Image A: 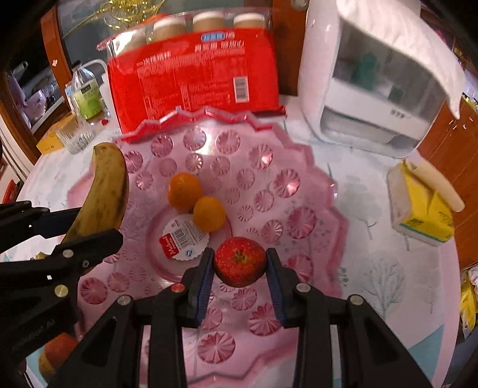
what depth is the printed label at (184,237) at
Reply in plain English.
Measured from the camera, the printed label at (184,237) is 0.184 m away.

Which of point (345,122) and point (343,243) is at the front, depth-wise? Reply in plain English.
In the depth comparison of point (345,122) and point (343,243), the closer one is point (343,243).

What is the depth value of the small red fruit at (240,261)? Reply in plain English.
In this image, the depth of the small red fruit at (240,261) is roughly 0.101 m.

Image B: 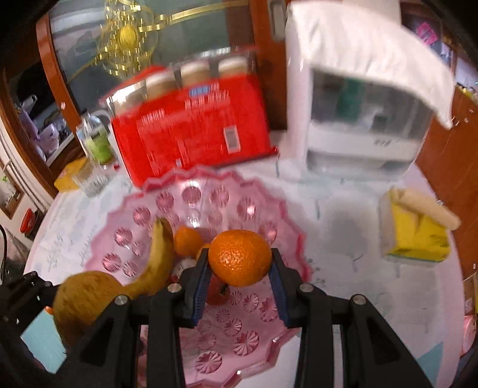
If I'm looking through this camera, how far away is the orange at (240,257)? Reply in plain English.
The estimated depth of the orange at (240,257) from the camera is 0.094 m.

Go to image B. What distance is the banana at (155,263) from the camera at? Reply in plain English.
The banana at (155,263) is at a depth of 0.203 m.

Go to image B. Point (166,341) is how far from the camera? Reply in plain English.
The photo places point (166,341) at a depth of 0.047 m.

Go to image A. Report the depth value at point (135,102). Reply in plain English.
The estimated depth of point (135,102) from the camera is 0.216 m.

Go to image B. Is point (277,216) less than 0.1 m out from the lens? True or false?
false

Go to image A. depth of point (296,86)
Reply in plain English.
From the look of it, point (296,86) is 0.334 m from the camera.

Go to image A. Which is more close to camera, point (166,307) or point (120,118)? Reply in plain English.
Between point (166,307) and point (120,118), the one that comes first in depth is point (166,307).

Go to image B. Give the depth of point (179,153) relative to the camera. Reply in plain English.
From where the picture was taken, point (179,153) is about 0.291 m away.

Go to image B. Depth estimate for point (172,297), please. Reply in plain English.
Measured from the camera, point (172,297) is 0.070 m away.

